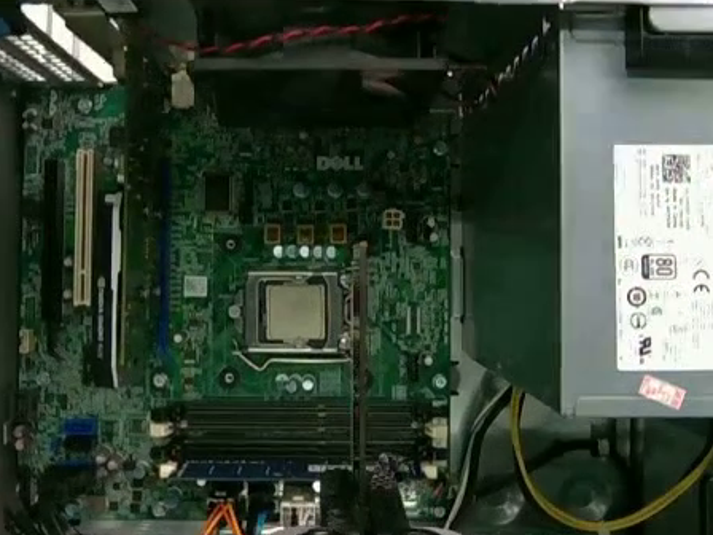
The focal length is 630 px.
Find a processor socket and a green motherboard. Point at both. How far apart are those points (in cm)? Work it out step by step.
Processor socket: pixel (292, 308), depth ≈ 35.2 cm
Green motherboard: pixel (202, 257), depth ≈ 35.9 cm
Gap in the image plane ≈ 5.8 cm
Depth gap = 35.9 - 35.2 = 0.7 cm
Straight-line distance = √(gap in the image plane² + depth gap²) = √(5.8² + 0.7²) = 5.8 cm
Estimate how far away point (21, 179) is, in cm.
36.1
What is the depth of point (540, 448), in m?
0.37
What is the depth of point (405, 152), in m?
0.36
